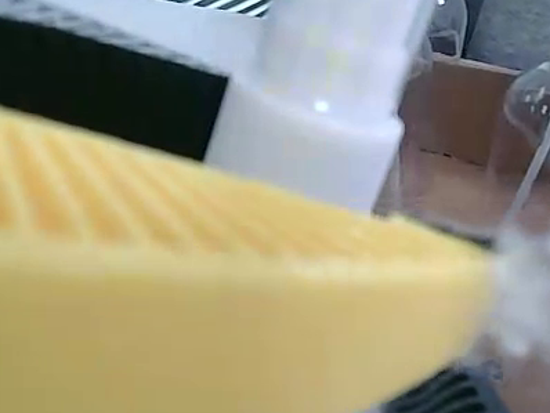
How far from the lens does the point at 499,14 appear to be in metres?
0.42

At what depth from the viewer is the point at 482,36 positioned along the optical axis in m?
0.43

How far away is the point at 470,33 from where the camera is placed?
448 millimetres

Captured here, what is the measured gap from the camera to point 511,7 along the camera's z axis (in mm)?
409

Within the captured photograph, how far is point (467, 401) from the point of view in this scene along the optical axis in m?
0.10
